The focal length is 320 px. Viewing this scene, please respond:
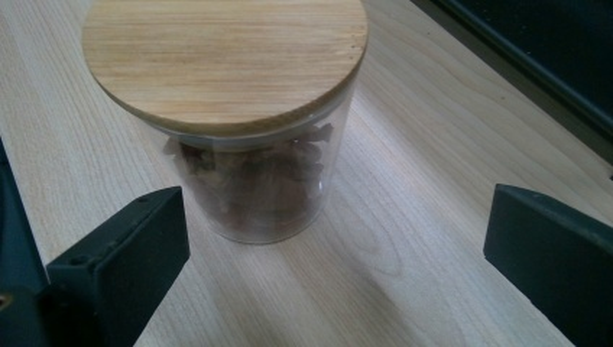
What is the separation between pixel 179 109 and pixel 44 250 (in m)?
0.117

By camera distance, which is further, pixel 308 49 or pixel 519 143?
pixel 519 143

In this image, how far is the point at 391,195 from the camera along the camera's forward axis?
0.150m

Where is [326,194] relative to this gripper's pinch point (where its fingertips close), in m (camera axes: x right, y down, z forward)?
(0.000, 0.003, 0.023)

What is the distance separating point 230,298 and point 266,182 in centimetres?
6.1

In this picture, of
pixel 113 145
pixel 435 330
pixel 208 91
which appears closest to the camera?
pixel 208 91

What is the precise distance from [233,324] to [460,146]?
0.139 m

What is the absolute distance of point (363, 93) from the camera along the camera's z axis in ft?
0.590

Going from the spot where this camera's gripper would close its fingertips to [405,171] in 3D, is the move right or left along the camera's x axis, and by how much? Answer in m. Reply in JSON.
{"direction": "right", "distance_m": 0.041}

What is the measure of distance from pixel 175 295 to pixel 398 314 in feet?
0.292

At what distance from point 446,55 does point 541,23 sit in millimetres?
62

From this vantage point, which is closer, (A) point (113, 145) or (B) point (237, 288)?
(B) point (237, 288)

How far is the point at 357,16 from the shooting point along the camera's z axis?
0.078 meters

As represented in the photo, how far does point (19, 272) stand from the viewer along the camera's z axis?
0.124 metres

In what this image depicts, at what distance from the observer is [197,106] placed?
0.205 feet

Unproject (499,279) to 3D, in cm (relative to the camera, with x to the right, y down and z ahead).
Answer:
(8.3, 4.6, 13.3)

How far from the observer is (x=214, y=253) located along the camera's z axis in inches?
5.23

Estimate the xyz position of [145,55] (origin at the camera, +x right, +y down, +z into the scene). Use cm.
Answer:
(-3.5, -2.6, 6.9)

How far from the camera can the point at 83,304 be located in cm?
5.3

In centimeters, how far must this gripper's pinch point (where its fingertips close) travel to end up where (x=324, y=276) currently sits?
4.1

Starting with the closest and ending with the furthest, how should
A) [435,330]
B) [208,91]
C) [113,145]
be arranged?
[208,91]
[435,330]
[113,145]

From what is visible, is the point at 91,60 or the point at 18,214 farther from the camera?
the point at 18,214

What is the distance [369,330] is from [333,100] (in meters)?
0.095

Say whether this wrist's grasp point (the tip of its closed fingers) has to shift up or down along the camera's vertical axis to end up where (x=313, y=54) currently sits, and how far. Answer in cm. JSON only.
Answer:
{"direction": "up", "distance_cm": 3.3}

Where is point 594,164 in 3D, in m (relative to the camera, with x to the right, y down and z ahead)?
(0.152, -0.005, 0.164)

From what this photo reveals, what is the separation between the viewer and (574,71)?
175mm

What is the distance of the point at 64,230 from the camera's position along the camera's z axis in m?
0.134
